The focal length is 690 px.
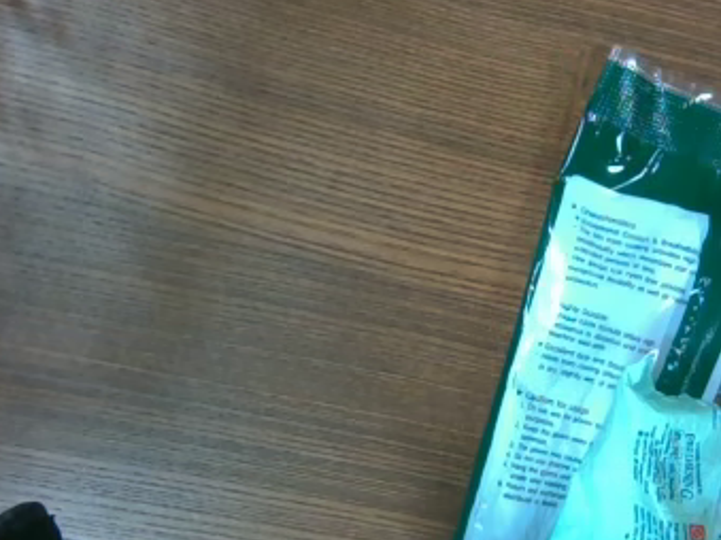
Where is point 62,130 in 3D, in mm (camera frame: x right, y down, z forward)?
(-103, -48, 253)

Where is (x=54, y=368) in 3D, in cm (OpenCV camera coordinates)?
(-10.7, 3.5, 25.2)

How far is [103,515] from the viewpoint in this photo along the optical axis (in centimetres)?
25.1

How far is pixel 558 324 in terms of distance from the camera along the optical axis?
23.2 cm

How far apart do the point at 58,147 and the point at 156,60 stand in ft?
0.150

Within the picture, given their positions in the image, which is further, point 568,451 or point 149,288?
point 149,288

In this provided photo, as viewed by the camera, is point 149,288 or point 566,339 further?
point 149,288

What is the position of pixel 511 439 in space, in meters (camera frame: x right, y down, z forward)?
(0.052, 0.058, 0.232)

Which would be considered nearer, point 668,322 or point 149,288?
point 668,322

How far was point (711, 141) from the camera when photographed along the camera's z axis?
9.31 inches

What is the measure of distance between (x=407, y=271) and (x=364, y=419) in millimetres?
56

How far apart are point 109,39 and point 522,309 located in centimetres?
17.2

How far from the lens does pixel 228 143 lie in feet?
0.824

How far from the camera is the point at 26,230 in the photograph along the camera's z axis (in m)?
0.253

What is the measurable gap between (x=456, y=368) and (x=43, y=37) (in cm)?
18.6

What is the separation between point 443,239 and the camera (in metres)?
0.248

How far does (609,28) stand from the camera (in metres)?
0.247

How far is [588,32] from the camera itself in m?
0.247

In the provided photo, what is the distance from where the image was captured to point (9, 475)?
253 millimetres

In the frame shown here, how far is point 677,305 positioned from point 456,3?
5.23 inches

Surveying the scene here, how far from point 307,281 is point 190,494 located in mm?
87
